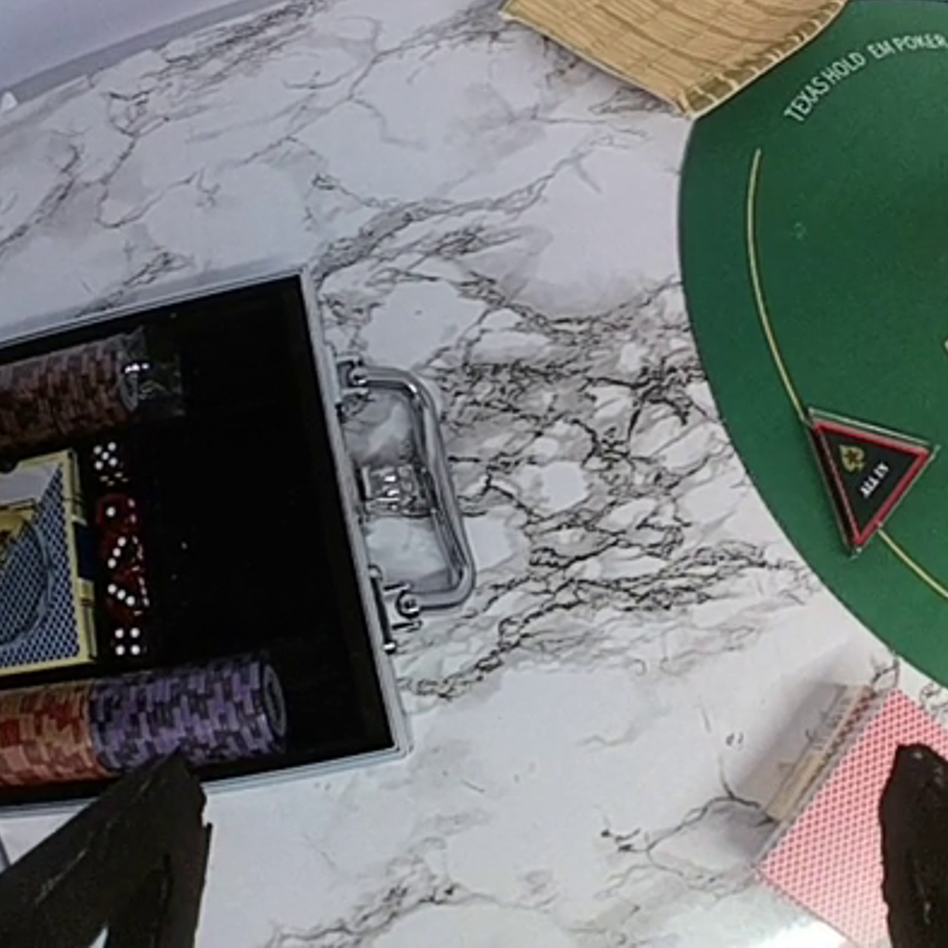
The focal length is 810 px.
How far laterally do the gripper fingers have to travel to be aligned with the triangular button near (872,465)?
Answer: 153 millimeters right
Still short of the triangular button near (872,465) after the jaws advance 100 millimeters straight ahead?
Answer: yes
